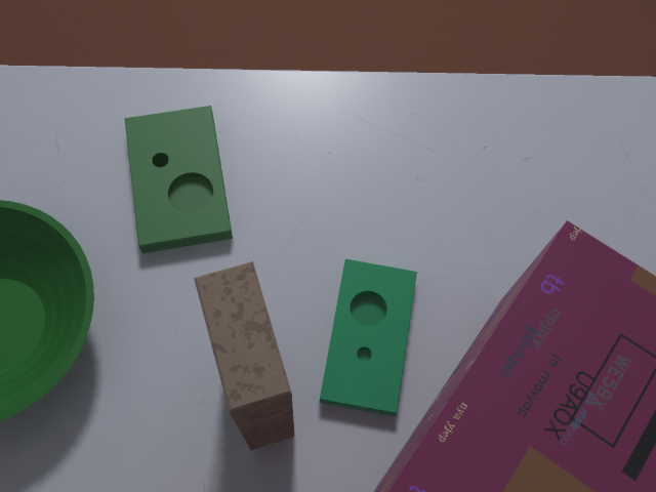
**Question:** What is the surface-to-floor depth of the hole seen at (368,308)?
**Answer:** 0.2 in

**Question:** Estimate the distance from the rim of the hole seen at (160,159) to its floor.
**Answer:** 0.3 in

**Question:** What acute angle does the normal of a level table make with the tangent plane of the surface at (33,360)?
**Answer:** 51 deg

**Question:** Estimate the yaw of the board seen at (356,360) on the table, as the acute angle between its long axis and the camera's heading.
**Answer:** 5 deg

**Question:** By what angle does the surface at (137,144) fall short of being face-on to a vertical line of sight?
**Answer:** 0 deg

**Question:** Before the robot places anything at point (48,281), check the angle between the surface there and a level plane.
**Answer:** 40 deg

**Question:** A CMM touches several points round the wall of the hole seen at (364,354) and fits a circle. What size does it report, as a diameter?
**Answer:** 0.3 in

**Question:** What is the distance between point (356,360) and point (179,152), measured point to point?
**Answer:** 5.7 in

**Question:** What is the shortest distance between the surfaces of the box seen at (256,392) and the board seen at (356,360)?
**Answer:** 0.6 in

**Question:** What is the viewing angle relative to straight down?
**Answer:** 22 deg

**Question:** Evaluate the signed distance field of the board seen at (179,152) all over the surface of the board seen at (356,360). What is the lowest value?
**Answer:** 2.4 in

